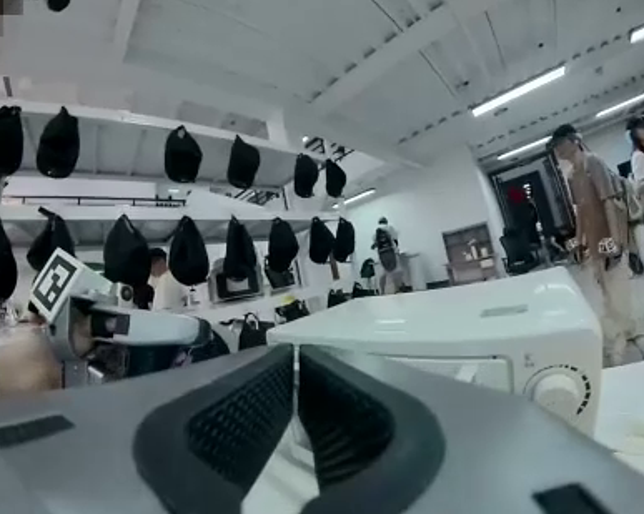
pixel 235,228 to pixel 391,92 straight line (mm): 2579
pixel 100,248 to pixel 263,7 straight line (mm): 1855
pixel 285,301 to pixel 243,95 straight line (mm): 1778
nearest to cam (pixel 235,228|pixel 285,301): pixel 235,228
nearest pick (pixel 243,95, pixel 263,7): pixel 263,7
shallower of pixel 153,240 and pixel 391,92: pixel 153,240
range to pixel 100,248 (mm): 1033
